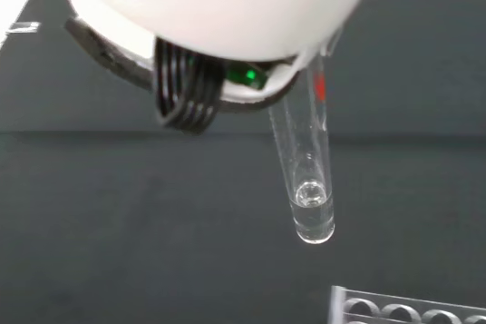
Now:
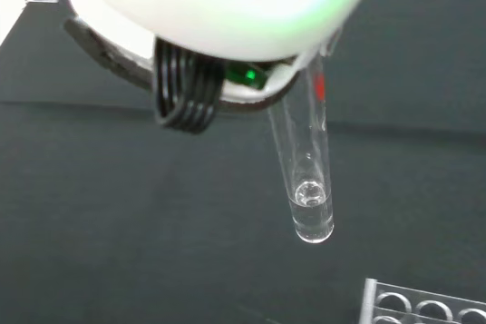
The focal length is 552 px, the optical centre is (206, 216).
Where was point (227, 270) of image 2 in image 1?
[206, 284]
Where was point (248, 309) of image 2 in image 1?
[227, 321]
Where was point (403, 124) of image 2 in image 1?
[371, 134]
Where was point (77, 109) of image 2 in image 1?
[58, 135]
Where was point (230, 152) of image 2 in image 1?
[206, 169]
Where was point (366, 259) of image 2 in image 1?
[339, 267]
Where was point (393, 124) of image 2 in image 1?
[362, 135]
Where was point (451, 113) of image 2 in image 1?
[417, 121]
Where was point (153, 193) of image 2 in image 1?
[133, 214]
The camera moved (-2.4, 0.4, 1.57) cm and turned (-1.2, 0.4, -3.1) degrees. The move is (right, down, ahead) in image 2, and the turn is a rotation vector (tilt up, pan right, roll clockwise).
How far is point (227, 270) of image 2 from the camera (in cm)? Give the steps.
Match in image 1: (206, 284)
Lens distortion: small
Without the rotation = (206, 284) rotated by (1.2, -0.4, 3.1) degrees = (199, 272)
Shift in x = 199 − 227 = -28 px
Pixels from centre = 199 − 206 = -7 px
Depth = (focal length × move right − pixels from centre × move ahead) / shift = (552 × (-2.4) − (-7) × 1.57) / (-28) = (-1324.8 − (-10.99)) / (-28) = -1313.81 / (-28) = 46.9 cm
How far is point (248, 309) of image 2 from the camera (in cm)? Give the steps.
Match in image 1: (227, 321)
Lens distortion: small
Without the rotation = (227, 321) rotated by (1.2, -0.4, 3.1) degrees = (218, 310)
Shift in x = 218 − 248 = -30 px
Pixels from centre = 218 − 206 = 12 px
Depth = (focal length × move right − pixels from centre × move ahead) / shift = (552 × (-2.4) − 12 × 1.57) / (-30) = (-1324.8 − 18.84) / (-30) = -1343.64 / (-30) = 44.8 cm
